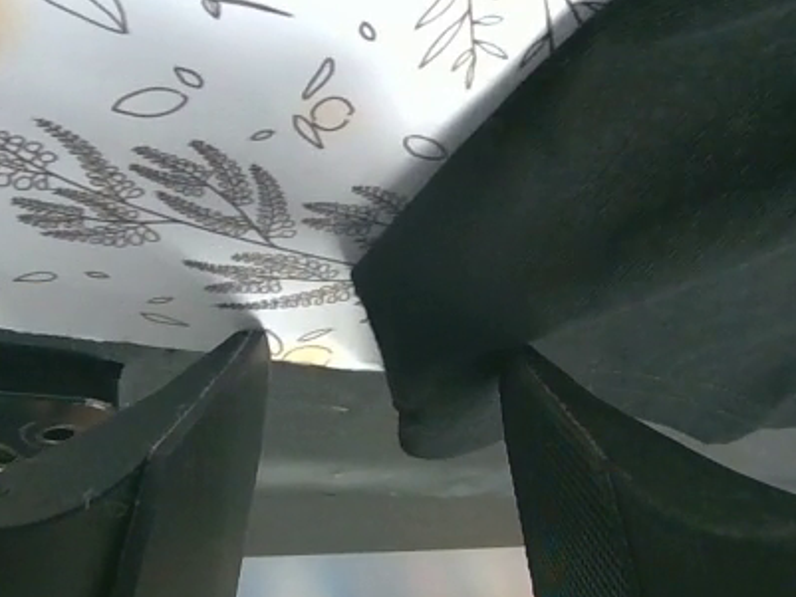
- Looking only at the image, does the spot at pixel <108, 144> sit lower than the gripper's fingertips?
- No.
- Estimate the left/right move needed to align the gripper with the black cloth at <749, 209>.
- 2.3 inches right to line up with the black cloth at <749, 209>.
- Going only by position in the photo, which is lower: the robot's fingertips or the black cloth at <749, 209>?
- The robot's fingertips are lower in the photo.
